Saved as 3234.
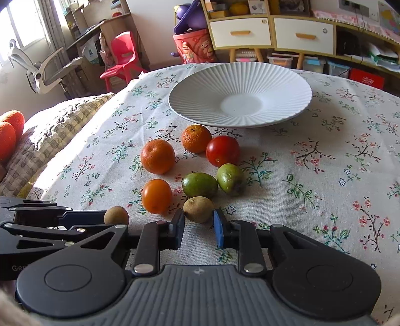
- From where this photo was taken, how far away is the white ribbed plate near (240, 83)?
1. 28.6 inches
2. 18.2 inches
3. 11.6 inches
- 3.
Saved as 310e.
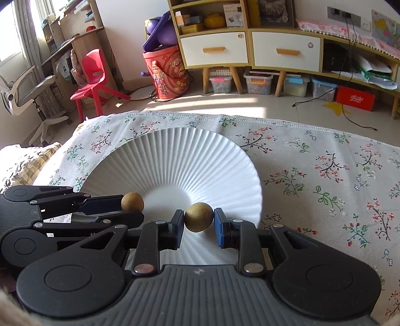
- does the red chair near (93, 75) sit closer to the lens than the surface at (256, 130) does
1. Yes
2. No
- 2.
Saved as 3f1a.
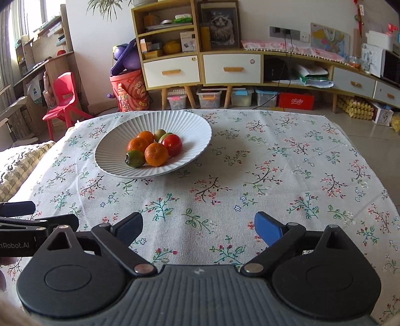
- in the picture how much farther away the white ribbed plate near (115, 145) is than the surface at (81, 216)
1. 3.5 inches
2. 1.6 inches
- 1.
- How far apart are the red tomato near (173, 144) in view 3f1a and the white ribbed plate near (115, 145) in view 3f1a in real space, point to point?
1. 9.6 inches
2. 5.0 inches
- 2.
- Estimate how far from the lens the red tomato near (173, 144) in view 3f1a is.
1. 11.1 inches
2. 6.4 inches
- 1.
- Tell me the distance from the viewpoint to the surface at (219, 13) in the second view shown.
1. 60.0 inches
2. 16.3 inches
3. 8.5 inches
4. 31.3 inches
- 4.
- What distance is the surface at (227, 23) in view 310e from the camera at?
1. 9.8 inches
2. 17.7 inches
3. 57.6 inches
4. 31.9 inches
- 4.
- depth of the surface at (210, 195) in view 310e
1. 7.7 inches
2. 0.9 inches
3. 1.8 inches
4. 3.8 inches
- 1.
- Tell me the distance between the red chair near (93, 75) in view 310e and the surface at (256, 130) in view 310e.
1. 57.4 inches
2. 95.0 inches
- 1.
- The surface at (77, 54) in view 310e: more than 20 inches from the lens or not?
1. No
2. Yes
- 2.
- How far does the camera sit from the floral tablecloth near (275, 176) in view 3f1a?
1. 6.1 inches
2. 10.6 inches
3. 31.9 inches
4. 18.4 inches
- 2.
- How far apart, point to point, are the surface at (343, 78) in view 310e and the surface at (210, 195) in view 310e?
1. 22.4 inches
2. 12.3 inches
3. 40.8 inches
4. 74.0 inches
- 3.
